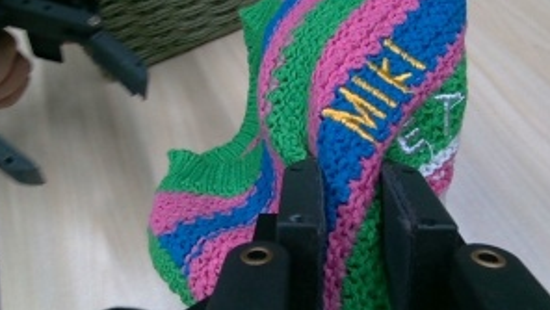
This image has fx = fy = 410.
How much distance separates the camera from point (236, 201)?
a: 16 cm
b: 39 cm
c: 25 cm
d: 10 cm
a
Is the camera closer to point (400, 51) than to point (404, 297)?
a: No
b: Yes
a
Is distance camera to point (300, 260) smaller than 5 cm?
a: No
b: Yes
a
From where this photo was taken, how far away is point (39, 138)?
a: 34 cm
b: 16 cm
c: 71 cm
a
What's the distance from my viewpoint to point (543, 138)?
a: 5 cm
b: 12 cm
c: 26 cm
c
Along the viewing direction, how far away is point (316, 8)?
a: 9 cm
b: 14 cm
b
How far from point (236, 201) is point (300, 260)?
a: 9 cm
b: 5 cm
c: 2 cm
a
